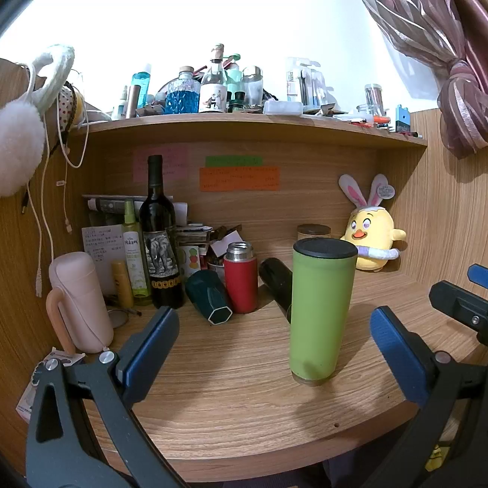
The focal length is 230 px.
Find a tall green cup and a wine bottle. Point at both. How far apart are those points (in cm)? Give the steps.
Tall green cup: pixel (324, 263), depth ≈ 20.1 cm
Wine bottle: pixel (157, 212), depth ≈ 36.5 cm
Offset in the image plane ≈ 25.9 cm
Depth offset = 36.5 - 20.1 = 16.4 cm
Straight-line distance = √(offset in the image plane² + depth offset²) = √(25.9² + 16.4²) = 30.7 cm
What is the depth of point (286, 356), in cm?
31.0
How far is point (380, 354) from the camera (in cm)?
29.7
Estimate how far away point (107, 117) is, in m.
0.306
